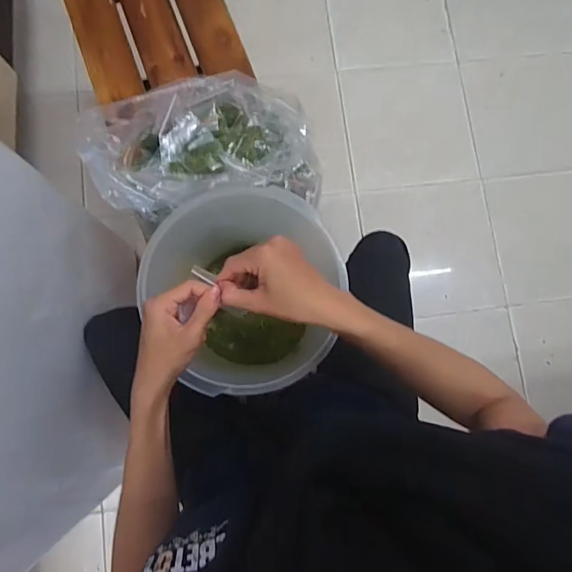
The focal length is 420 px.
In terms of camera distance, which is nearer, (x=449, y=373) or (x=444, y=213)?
(x=449, y=373)

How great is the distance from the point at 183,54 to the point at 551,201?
1398 millimetres

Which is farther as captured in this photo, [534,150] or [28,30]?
[534,150]

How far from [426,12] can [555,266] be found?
100.6 cm

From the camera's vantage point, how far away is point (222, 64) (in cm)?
82.2

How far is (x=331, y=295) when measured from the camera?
406mm

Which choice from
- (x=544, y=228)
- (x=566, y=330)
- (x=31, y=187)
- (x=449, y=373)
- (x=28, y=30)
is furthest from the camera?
(x=544, y=228)

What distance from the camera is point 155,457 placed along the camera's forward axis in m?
0.393

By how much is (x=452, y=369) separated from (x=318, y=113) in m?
1.123

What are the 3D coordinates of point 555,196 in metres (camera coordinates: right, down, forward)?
(0.985, -0.328, 1.538)

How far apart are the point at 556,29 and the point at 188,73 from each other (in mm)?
1494

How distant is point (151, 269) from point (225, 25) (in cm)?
55.9

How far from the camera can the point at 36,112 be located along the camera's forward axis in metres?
1.308

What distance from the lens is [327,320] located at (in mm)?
395

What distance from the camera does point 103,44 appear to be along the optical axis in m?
0.817

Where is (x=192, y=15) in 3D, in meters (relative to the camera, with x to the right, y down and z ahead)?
(-0.182, -0.527, 0.817)

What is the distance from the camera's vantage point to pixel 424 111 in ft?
4.965

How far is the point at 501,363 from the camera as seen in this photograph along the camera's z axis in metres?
1.233

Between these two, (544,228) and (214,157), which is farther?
(544,228)

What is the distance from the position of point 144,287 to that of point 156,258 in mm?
40

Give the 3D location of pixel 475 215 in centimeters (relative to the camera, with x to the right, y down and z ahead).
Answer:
(56.0, -20.9, 124.0)

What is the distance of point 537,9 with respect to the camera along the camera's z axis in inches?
60.74

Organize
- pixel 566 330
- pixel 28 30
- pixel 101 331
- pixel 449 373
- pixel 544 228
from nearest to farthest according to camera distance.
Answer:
pixel 449 373
pixel 101 331
pixel 28 30
pixel 566 330
pixel 544 228
